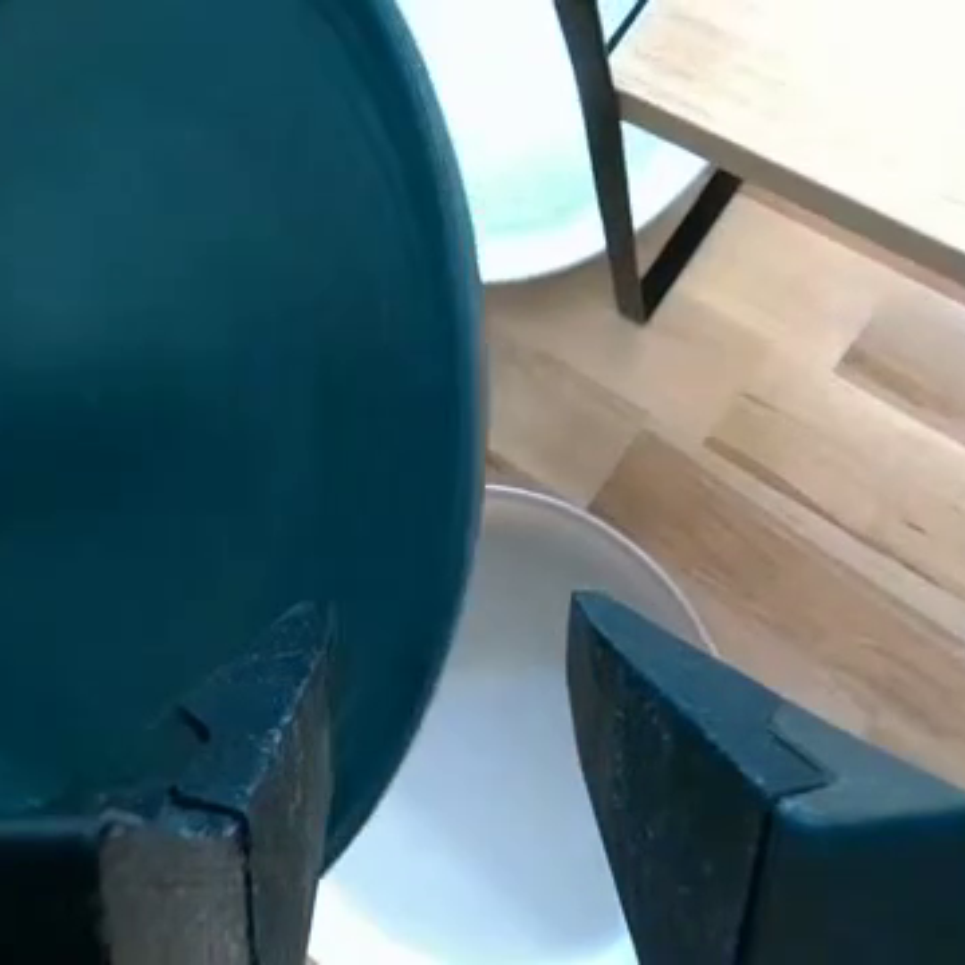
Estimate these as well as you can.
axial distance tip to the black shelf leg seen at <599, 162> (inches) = 5.8
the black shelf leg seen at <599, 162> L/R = right
